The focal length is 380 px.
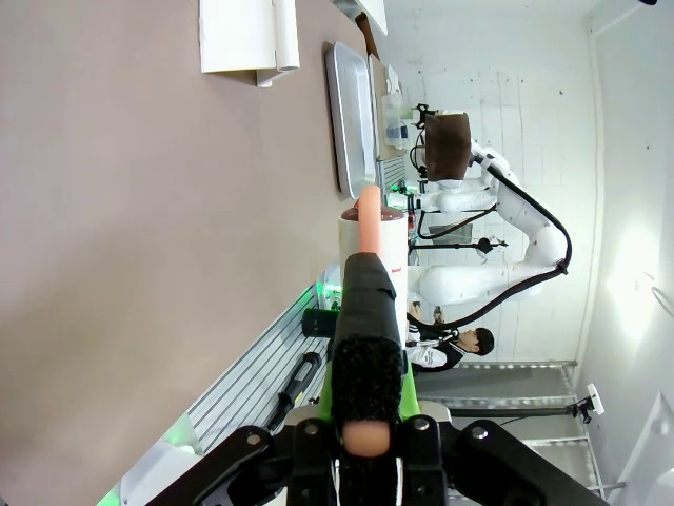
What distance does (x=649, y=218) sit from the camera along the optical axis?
85.30 inches

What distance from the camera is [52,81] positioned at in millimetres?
198

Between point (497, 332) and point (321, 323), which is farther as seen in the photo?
point (497, 332)

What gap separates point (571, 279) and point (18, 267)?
432.9cm

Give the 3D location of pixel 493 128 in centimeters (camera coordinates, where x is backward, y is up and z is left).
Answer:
(-345.2, 130.2, -155.4)

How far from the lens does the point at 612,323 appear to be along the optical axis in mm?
2811

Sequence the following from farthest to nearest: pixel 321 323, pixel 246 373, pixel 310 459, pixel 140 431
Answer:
pixel 321 323, pixel 246 373, pixel 140 431, pixel 310 459

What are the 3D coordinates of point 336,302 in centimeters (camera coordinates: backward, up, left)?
(-110.1, -12.5, 0.3)

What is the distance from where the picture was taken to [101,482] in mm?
234

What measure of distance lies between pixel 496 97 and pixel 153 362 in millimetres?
3882

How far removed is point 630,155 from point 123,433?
354.3cm

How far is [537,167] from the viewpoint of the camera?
11.150 ft

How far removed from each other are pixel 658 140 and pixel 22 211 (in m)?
3.138

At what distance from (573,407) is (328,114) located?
0.780 metres

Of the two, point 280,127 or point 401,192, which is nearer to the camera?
point 280,127

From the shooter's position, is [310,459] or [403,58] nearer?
[310,459]

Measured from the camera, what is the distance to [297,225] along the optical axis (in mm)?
628

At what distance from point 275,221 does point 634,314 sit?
121.63 inches

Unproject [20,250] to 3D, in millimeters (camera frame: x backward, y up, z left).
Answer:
(-189, 5, 208)

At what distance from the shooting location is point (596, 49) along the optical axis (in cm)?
272.9

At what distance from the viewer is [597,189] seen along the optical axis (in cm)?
319.2

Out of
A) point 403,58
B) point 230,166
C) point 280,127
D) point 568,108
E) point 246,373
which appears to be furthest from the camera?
point 403,58

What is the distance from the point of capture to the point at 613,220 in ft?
9.478
